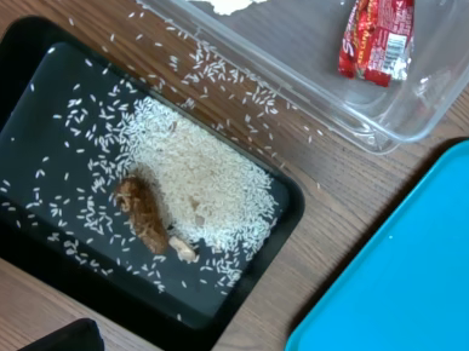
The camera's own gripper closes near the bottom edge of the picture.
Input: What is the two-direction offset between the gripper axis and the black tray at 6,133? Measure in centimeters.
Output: Left 25.0 centimeters, down 2.3 centimeters.
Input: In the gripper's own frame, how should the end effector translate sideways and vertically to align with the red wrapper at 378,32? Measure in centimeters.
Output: Right 7.0 centimeters, up 5.6 centimeters.
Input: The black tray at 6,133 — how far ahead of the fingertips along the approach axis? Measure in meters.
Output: 0.260 meters.
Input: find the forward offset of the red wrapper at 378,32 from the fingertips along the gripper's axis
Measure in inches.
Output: 11.0 inches.
